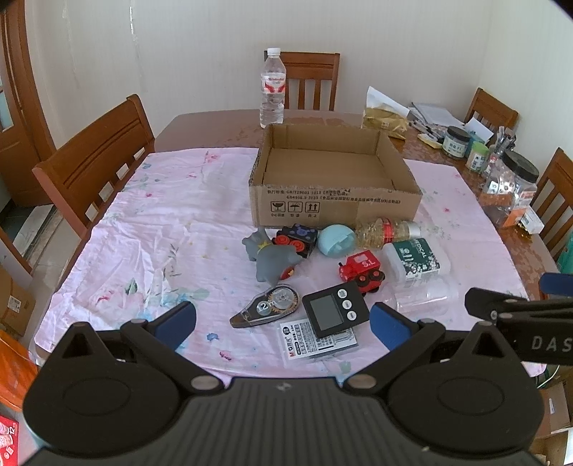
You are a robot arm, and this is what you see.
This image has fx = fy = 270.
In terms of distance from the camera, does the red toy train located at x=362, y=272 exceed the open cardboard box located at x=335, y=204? No
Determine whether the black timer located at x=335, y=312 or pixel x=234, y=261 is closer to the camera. Closer: the black timer located at x=335, y=312
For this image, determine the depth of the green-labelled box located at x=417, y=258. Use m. The depth is 0.312 metres.
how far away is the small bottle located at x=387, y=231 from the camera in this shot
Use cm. I'd estimate 34.7 centimetres.
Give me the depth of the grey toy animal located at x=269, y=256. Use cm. I'd estimate 31.9 centimetres.
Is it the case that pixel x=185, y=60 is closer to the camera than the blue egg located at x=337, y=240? No
